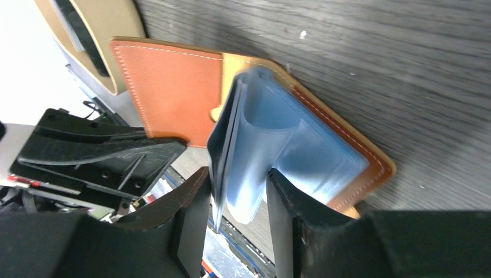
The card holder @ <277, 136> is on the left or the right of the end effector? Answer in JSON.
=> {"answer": "right"}
